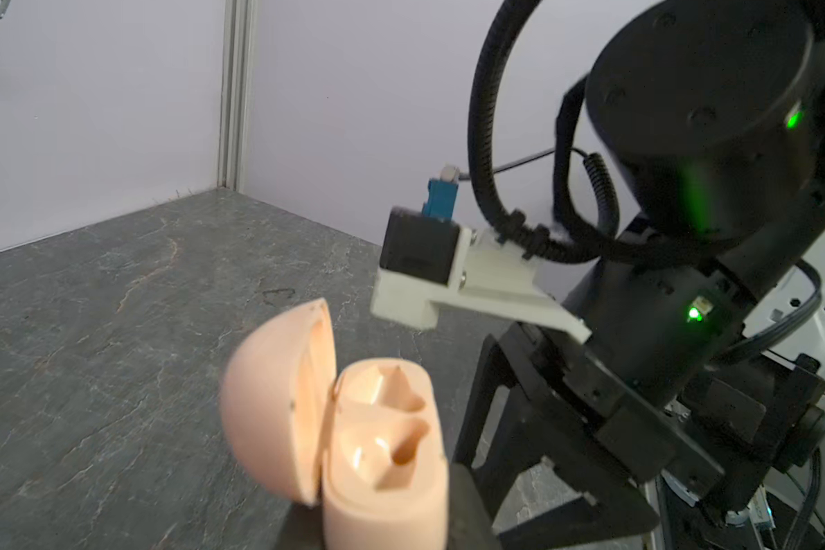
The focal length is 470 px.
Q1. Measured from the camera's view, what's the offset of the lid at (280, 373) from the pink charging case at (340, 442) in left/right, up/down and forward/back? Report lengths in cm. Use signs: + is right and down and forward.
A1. (-1.0, -1.0, +0.2)

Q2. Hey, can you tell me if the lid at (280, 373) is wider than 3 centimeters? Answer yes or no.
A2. no

